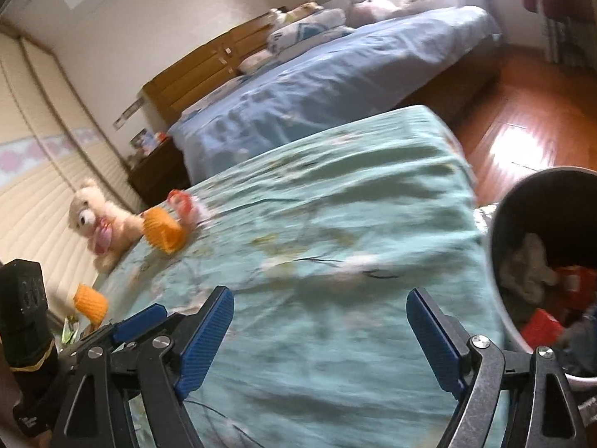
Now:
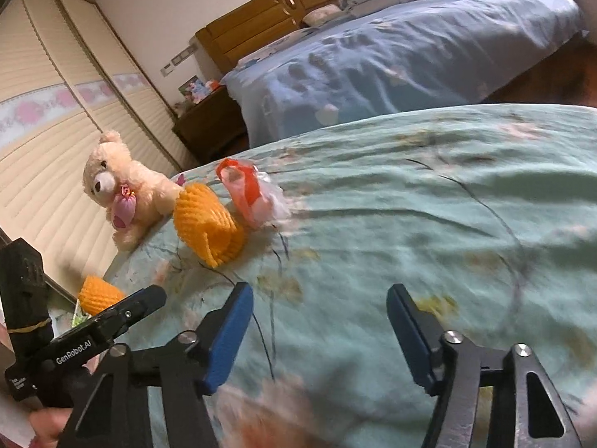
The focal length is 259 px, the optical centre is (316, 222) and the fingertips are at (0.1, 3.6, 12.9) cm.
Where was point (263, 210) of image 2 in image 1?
[194, 216]
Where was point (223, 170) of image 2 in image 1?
[171, 198]
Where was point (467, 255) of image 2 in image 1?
[287, 212]
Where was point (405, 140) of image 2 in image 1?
[273, 164]
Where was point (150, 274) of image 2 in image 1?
[127, 278]
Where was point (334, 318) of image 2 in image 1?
[226, 255]
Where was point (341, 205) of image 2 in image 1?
[235, 206]
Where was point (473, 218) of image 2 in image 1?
[295, 194]
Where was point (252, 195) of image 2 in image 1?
[188, 208]
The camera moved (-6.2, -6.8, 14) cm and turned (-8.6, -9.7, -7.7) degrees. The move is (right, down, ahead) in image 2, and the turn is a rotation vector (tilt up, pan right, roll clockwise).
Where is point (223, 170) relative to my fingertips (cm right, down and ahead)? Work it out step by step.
Match in image 1: (171, 198)
Lens distortion: too large to triangulate
Depth ≈ 24.0 cm
Right of the camera ≈ -9.2 cm
Down from the camera ≈ -5.1 cm
From the fingertips = (right, down, depth) - fingertips = (-9.2, -5.1, 24.0) - (0.1, 3.6, 12.9) = (-9.3, -8.7, 11.1) cm
If I closed now, would that point be between the fingertips? no
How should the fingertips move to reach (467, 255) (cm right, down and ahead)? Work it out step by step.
Match in image 1: (287, 212)
Lens distortion: too large to triangulate
Depth ≈ 12.0 cm
Right of the camera ≈ 8.0 cm
Down from the camera ≈ 1.8 cm
From the fingertips = (right, down, depth) - fingertips = (8.0, 1.8, 12.0) - (0.1, 3.6, 12.9) = (7.9, -1.8, -0.9) cm
If I closed now, would that point be between the fingertips? no
